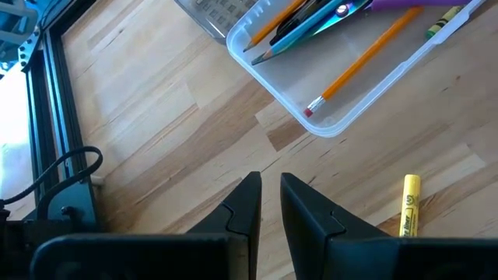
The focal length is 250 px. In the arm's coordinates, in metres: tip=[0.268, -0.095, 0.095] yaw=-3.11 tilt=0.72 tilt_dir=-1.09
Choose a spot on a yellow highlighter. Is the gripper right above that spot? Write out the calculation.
Yellow highlighter: pixel (409, 203)
Going straight down, the gripper lands at: (309, 200)
Gap right in the picture ≈ 0.067 m
Gap up in the picture ≈ -0.005 m
Picture right, in the arm's axes = (cos(yaw), sin(yaw)) = (cos(-3.11), sin(-3.11)) = (-1.000, -0.032)
Picture up, in the arm's axes = (-sin(yaw), cos(yaw)) = (0.032, -1.000)
Move = gap right · picture right + gap up · picture up = 0.067 · (-1.000, -0.032) + (-0.005) · (0.032, -1.000) = (-0.067, 0.003) m
New position = tip + move = (0.268, -0.095) + (-0.067, 0.003) = (0.201, -0.092) m
Distance to move = √((-0.067)² + 0.003²) = 0.067 m
Lined up (within 0.02 m)? 0.067 ≥ 0.02, so no
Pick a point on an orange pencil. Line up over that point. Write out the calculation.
Orange pencil: pixel (359, 65)
Going straight down, the gripper lands at: (309, 200)
Gap right in the picture ≈ 0.049 m
Gap up in the picture ≈ 0.105 m
Picture right, in the arm's axes = (cos(yaw), sin(yaw)) = (cos(-3.11), sin(-3.11)) = (-1.000, -0.032)
Picture up, in the arm's axes = (-sin(yaw), cos(yaw)) = (0.032, -1.000)
Move = gap right · picture right + gap up · picture up = 0.049 · (-1.000, -0.032) + 0.105 · (0.032, -1.000) = (-0.046, -0.107) m
New position = tip + move = (0.268, -0.095) + (-0.046, -0.107) = (0.222, -0.202) m
Distance to move = √((-0.046)² + (-0.107)²) = 0.116 m
Lined up already (within 0.02 m)? 0.116 ≥ 0.02, so no
